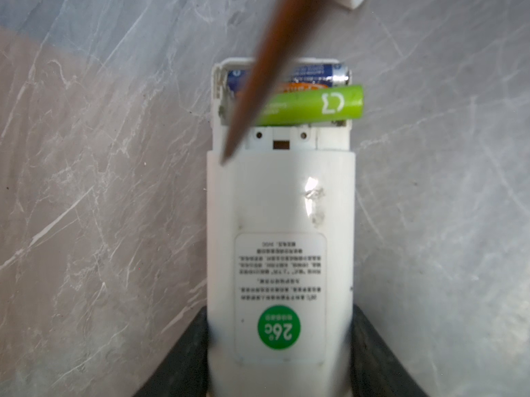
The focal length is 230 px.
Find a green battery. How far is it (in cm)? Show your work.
Position in the image: (337, 103)
Endpoints: (308, 91), (311, 122)
Size in pixels = sqrt((311 - 308)^2 + (122 - 91)^2) = 31 px
Real size ≈ 1.0 cm
Depth = focal length * real size / size in pixels = 230 * 1.0 / 31 = 7.4 cm
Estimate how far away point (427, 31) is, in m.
0.081
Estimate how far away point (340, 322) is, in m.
0.081
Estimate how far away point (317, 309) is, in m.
0.080
